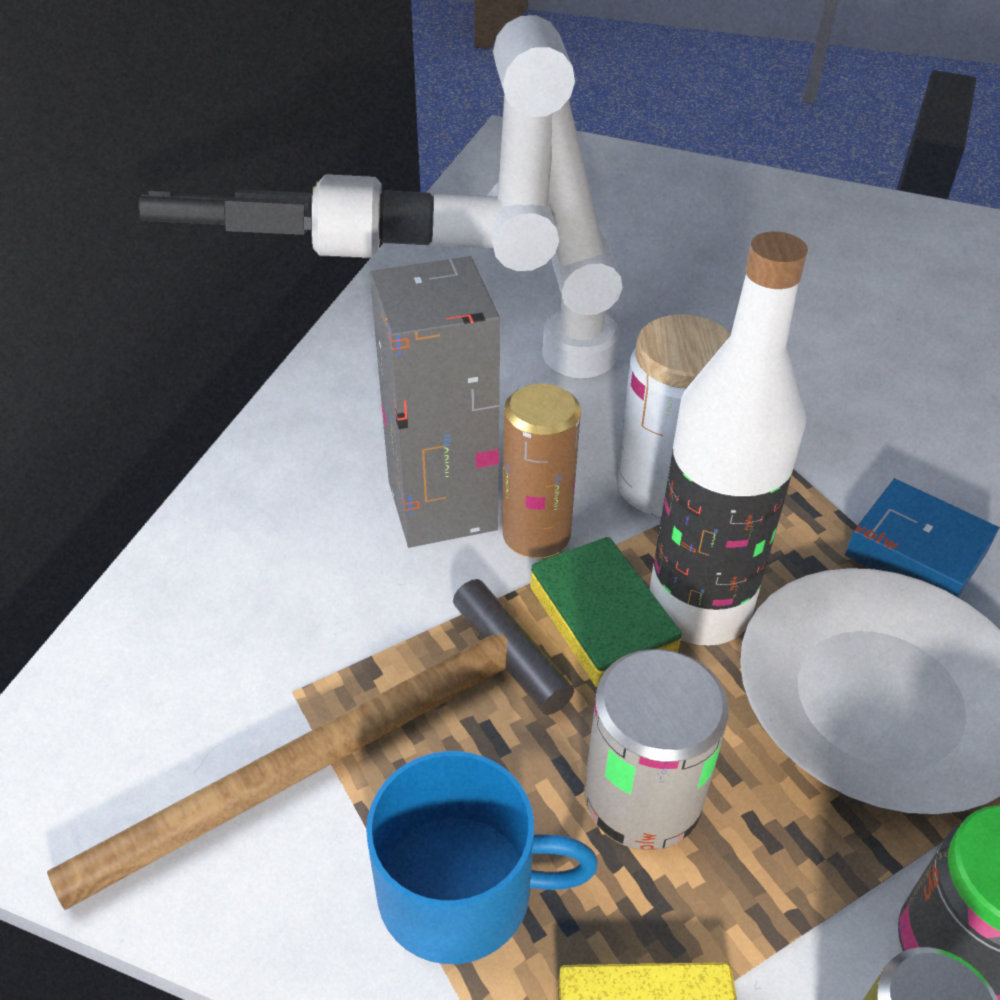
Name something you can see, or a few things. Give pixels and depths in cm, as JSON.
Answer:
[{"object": "hammer", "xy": [324, 746], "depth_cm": 67.7}, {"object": "bottle", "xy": [733, 457], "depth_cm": 63.6}]

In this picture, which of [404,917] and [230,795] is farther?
[230,795]

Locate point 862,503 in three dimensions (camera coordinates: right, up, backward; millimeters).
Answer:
(291, -3, -866)

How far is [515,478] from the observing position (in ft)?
2.514

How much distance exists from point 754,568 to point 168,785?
40.4 centimetres

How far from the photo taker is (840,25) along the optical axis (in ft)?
12.165

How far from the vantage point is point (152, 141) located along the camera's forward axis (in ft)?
2.951

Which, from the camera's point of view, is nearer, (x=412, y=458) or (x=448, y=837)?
(x=448, y=837)

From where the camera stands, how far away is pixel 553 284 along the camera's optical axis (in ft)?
3.536

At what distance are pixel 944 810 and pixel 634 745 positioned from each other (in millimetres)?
213

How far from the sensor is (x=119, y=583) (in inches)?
31.56

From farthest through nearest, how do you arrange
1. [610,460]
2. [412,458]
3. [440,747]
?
1. [610,460]
2. [412,458]
3. [440,747]

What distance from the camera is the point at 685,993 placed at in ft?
1.873

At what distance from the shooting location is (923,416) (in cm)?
94.2

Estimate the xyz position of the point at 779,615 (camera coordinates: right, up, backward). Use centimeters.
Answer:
(19.7, -8.1, -76.1)

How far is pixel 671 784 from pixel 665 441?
0.915ft

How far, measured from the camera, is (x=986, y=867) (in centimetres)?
54.2

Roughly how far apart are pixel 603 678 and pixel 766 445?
0.166 meters
